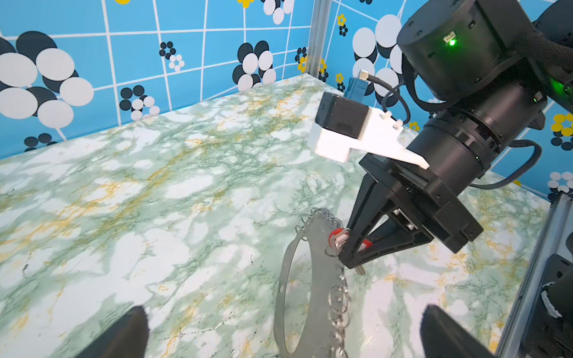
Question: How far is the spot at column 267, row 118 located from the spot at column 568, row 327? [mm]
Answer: 610

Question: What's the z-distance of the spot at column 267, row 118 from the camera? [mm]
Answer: 692

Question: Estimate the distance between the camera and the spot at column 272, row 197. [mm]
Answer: 498

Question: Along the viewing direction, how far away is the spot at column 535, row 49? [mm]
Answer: 190

